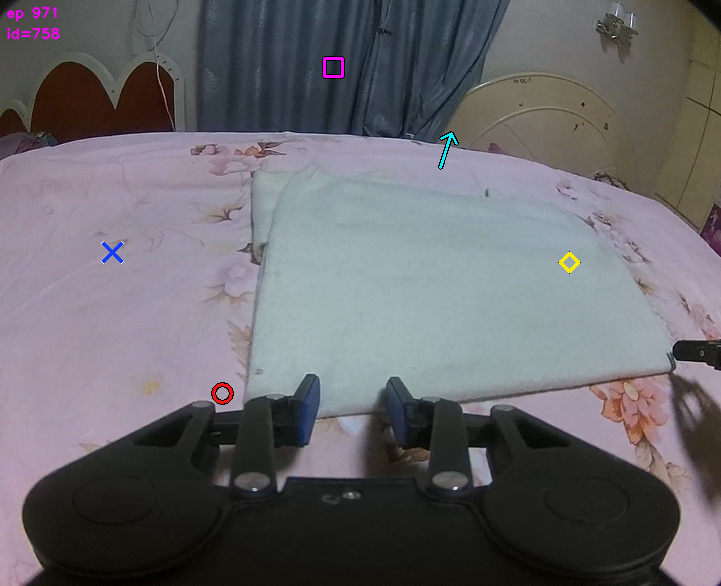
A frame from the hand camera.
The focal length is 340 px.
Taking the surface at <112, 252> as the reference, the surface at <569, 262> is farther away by 5.1 centimeters.
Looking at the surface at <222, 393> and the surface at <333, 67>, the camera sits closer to the surface at <222, 393>.
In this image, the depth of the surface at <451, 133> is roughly 148.3 centimeters.
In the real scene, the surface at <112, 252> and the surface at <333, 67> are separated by 140.0 centimeters, point to point.
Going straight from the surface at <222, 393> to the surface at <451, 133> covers 170.8 centimeters.
